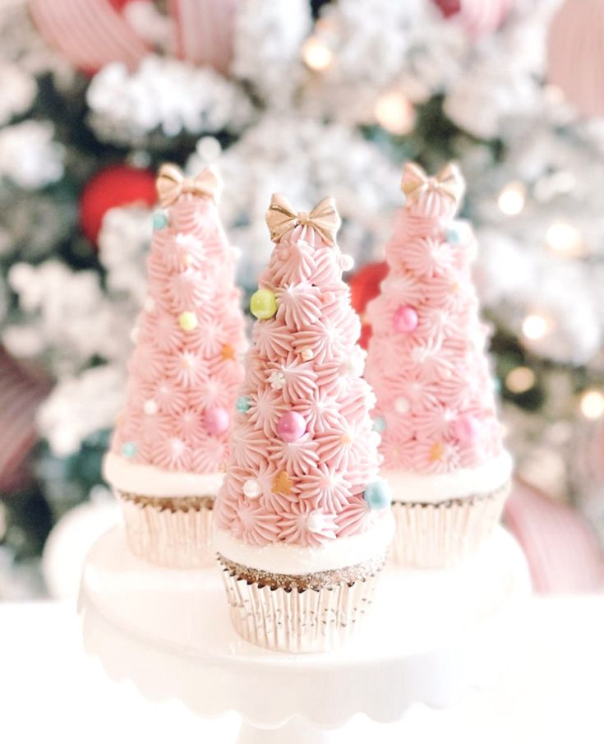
Q: Guess how far the cupcake at column 302, row 451 is from the lens. In cm, please. Round it.
A: 50
Q: For a two-finger grasp, how wide is the cupcake at column 302, row 451, in cm? Round it.
A: 6
Q: Let me know the depth of the white cake stand. In cm, please. Round it.
A: 50
Q: Okay, and how long is the gold glitter bow at column 293, row 219, in cm? Round it.
A: 3
Q: What would the white frosting base at column 306, row 554 measure tip to tip, in cm? Round it.
A: 7
